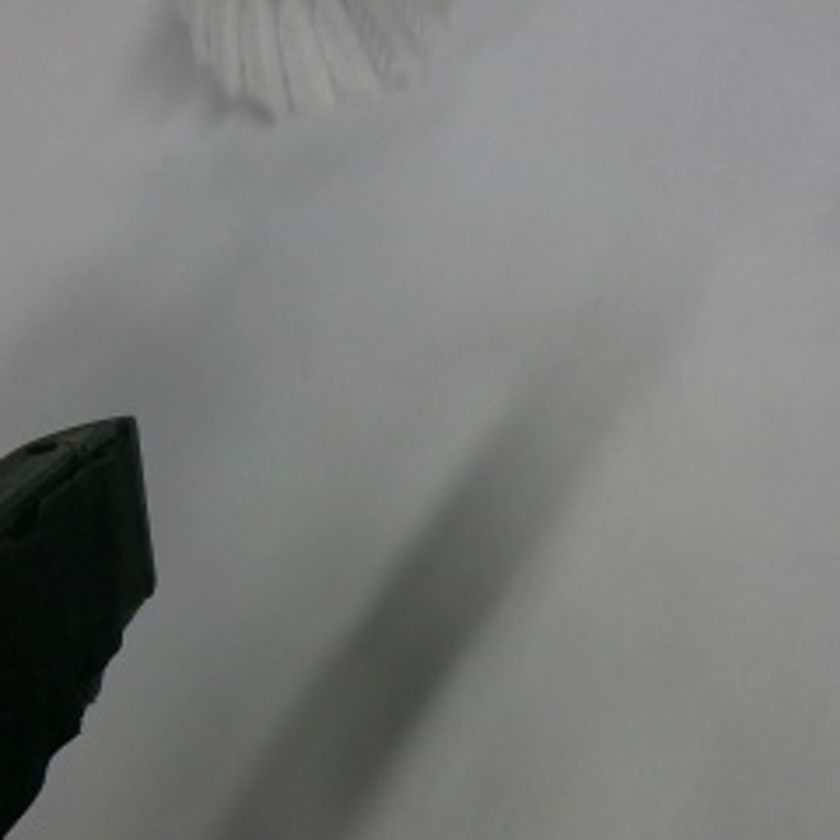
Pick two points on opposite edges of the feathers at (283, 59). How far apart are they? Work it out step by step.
Physical span ~ 5.6 cm
Edge pixels: (194, 59), (421, 59)
Span in the image = 421 - 194 = 227 px
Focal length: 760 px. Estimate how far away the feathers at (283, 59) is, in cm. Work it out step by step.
Depth = focal length * physical span / span in the image = 760 * 5.6 / 227 = 18.7 cm
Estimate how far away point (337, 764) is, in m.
0.166
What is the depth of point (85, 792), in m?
0.160
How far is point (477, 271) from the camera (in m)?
0.185
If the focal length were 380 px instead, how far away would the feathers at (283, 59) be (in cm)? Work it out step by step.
Depth = focal length * physical span / span in the image = 380 * 5.6 / 227 = 9.4 cm
